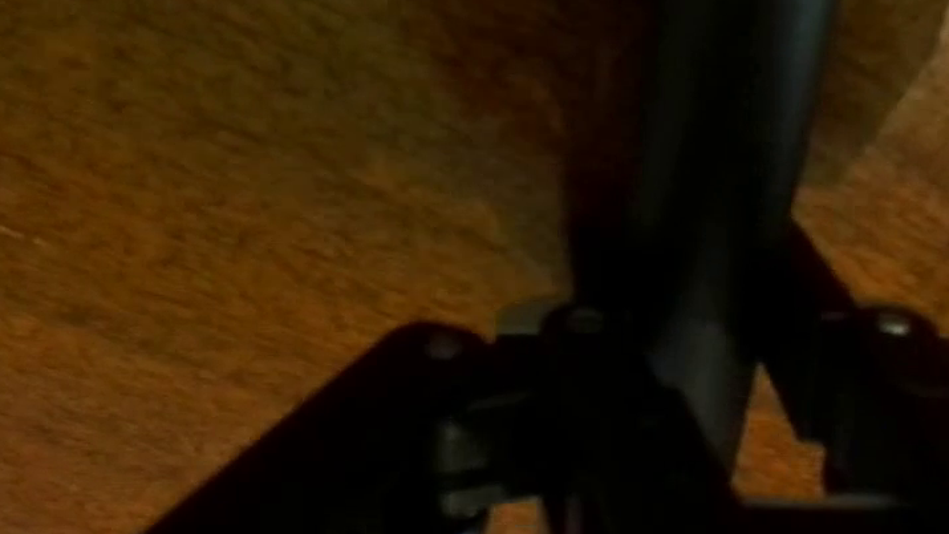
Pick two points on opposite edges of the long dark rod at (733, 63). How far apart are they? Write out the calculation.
Actual size ~ 2.3 cm
Edges: (654, 46), (818, 81)
Apparent size = sqrt((818 - 654)**2 + (81 - 46)**2) = 168 px
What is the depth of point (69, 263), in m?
0.187
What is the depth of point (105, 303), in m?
0.192
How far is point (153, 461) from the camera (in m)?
0.215
